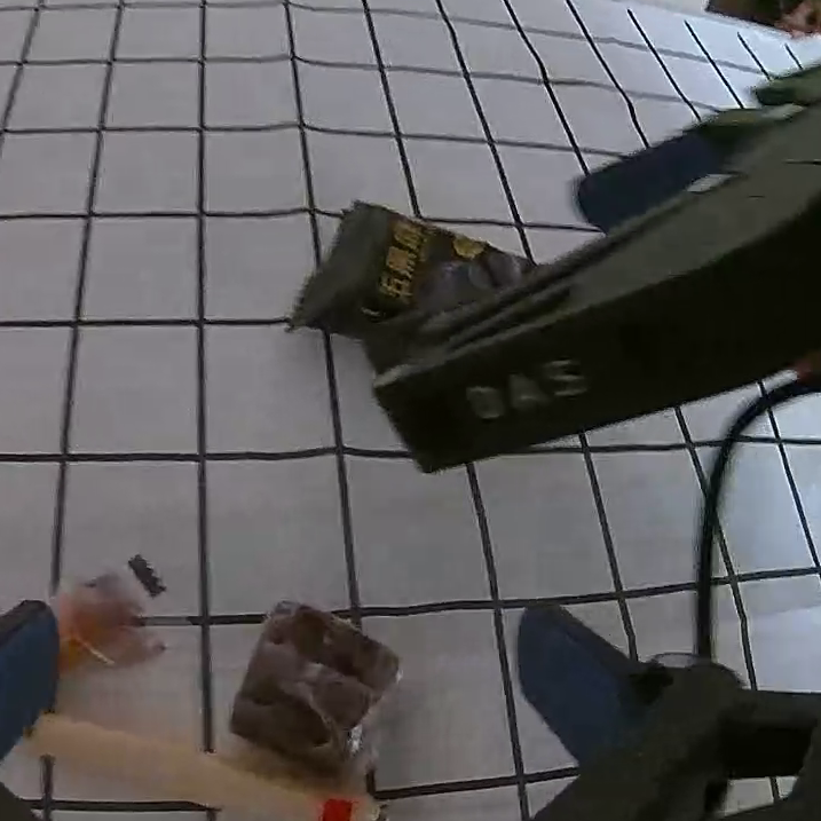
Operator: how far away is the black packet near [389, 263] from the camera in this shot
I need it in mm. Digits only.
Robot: 243
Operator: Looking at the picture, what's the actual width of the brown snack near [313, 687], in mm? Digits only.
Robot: 29
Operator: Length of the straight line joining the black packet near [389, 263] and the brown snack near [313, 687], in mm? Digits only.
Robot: 123
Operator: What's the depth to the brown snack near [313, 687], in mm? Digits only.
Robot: 178
